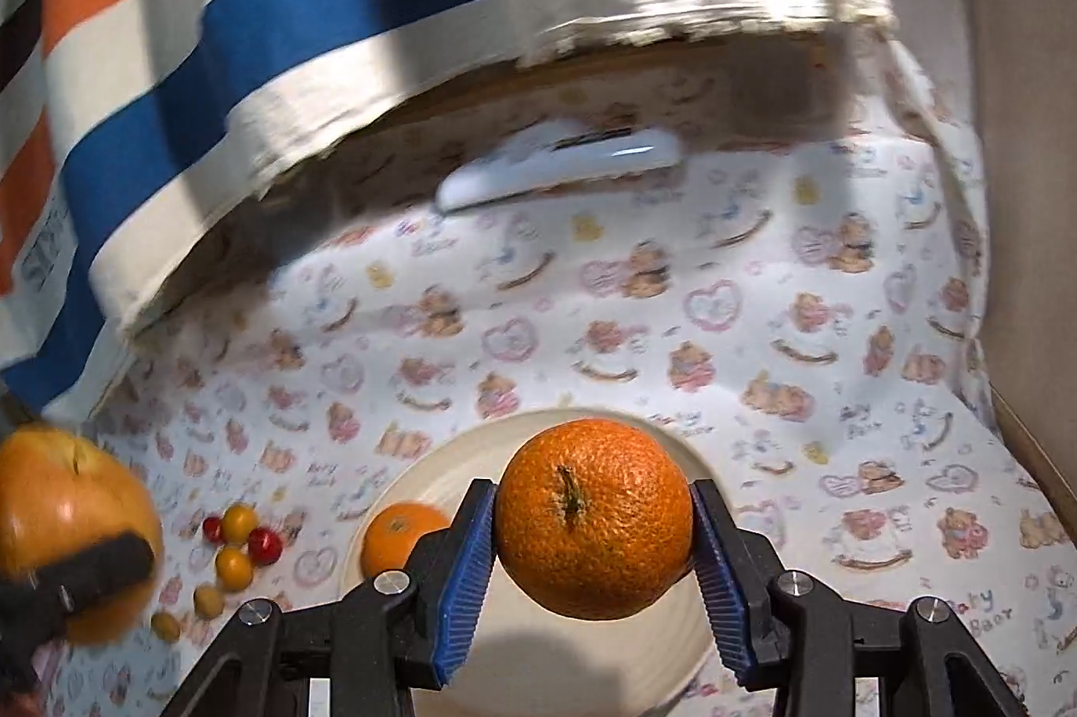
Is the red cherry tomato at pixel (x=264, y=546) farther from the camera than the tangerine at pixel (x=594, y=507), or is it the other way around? the red cherry tomato
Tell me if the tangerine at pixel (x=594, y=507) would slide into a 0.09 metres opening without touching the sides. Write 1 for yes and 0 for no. 1
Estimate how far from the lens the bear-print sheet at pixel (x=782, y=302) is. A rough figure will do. 0.28 metres
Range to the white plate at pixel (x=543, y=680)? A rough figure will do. 0.17 metres
